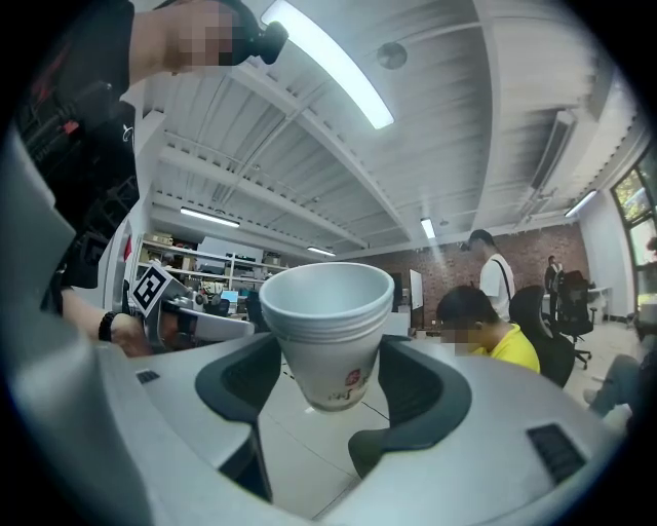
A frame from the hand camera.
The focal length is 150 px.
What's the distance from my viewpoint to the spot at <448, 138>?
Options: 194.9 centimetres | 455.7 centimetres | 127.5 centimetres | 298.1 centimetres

127.5 centimetres

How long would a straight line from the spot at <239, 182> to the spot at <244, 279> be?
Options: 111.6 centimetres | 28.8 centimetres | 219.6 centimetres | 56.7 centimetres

219.6 centimetres

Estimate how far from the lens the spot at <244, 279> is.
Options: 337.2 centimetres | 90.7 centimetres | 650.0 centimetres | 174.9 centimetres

337.2 centimetres

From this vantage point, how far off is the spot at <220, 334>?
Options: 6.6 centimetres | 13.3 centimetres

13.3 centimetres

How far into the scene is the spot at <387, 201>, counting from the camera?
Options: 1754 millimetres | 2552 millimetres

2552 millimetres

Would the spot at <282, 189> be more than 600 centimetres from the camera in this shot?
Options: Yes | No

No

